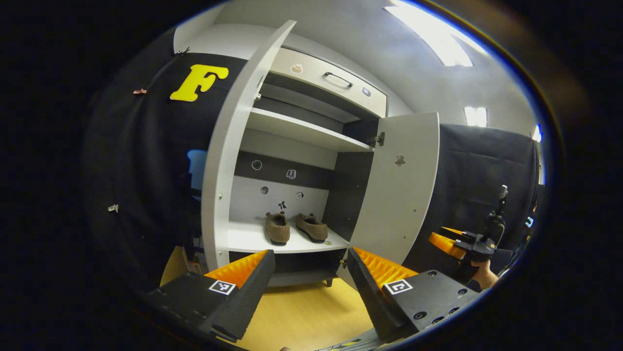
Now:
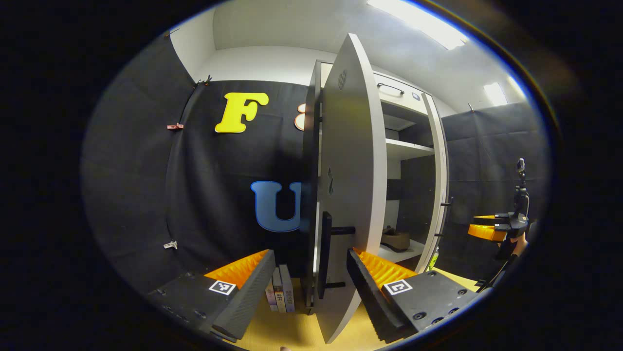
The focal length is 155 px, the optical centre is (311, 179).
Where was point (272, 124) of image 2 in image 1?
[221, 97]
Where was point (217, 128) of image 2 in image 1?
[172, 96]
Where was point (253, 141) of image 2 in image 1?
[199, 110]
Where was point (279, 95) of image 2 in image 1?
[238, 71]
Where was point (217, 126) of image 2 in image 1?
[173, 94]
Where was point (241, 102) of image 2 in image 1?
[202, 73]
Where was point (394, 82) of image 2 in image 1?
[347, 74]
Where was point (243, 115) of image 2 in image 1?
[199, 86]
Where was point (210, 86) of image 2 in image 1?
[184, 57]
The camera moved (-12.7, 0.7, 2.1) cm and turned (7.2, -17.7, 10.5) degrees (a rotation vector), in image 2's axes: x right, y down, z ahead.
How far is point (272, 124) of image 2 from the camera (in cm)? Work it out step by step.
In image 1: (221, 97)
Lens distortion: too large to triangulate
Estimated depth ≈ 81.2 cm
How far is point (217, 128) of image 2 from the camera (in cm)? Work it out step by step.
In image 1: (172, 96)
Lens distortion: too large to triangulate
Estimated depth ≈ 72.4 cm
